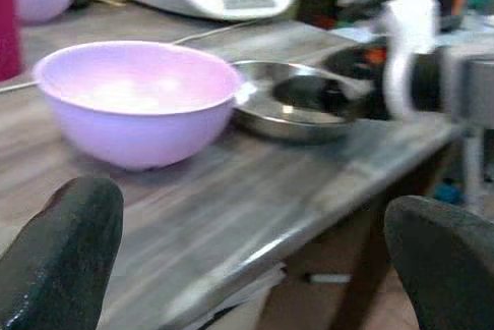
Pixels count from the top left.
Quick one: is the bowl under 5.9 centimetres wide?
Answer:
No.
Give the depth of the bowl relative to the camera. Reply in plain English.
Answer:
Its depth is about 35 centimetres.
